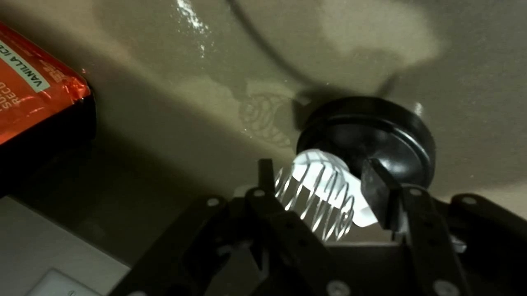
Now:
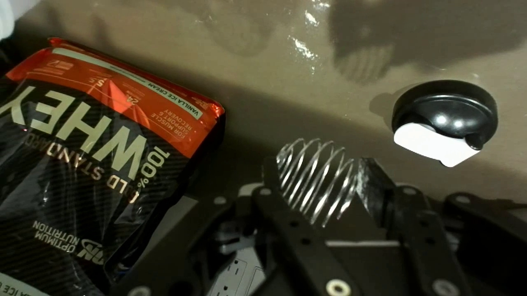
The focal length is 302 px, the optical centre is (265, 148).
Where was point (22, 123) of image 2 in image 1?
out of view
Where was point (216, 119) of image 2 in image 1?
[76, 101]
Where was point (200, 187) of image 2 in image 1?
[45, 193]
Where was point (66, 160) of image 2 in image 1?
out of view
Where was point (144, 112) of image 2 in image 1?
out of view
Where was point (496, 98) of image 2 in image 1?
[436, 140]
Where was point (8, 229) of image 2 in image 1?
out of view
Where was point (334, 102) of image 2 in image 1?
[231, 106]
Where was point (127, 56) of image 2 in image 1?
out of view
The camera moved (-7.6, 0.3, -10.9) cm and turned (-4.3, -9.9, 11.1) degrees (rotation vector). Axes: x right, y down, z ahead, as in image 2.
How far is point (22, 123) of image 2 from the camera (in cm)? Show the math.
In image 1: out of view, so can't triangulate
Estimated depth ~ 35.7 cm
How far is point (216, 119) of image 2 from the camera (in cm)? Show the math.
In image 1: (76, 101)
Lens distortion: small
With the camera's turn undone = (76, 101) rotated by (4.3, 9.9, -11.1) degrees = (134, 113)
Parallax in x = 134 - 216 = -82 px
Pixels from centre = 134 - 265 = -131 px
Depth = (focal length * move right - pixels from centre * move ahead) / parallax = (302 * (-7.6) - (-131) * (-10.9)) / (-82) = (-2295.2 - 1427.9) / (-82) = -3723.1 / (-82) = 45.4 cm
